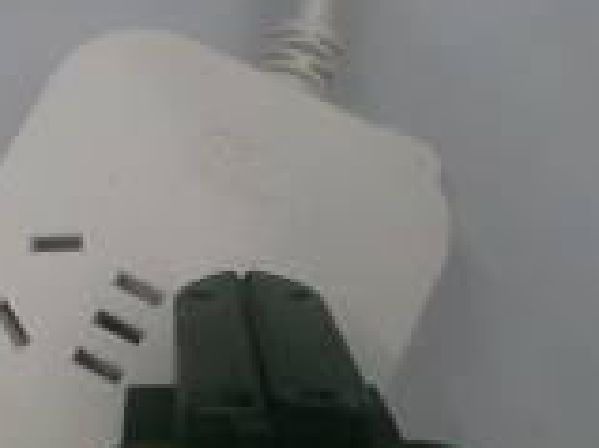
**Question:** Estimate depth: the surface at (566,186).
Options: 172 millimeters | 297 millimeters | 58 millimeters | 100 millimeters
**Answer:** 172 millimeters

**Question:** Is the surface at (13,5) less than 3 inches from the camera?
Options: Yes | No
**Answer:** No

